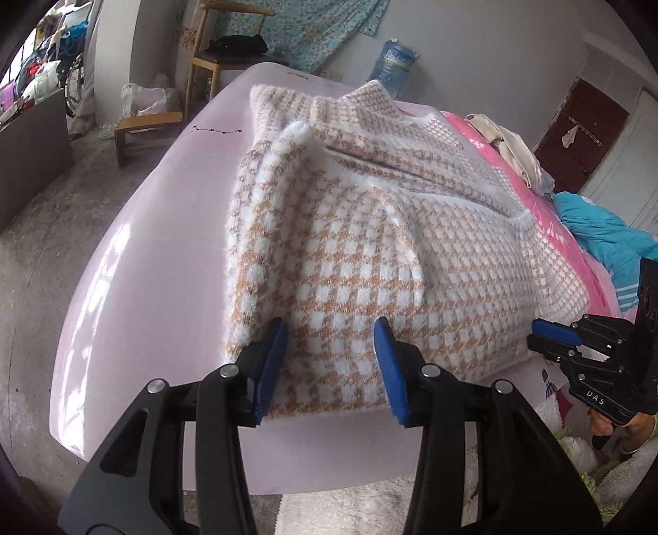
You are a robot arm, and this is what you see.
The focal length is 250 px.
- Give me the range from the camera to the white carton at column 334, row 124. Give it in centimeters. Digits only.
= white carton not found
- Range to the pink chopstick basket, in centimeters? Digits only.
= not found
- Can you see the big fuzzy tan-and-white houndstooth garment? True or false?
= true
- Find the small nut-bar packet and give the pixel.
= not in frame
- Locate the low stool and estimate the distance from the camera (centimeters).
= column 144, row 124, 65.2 centimetres
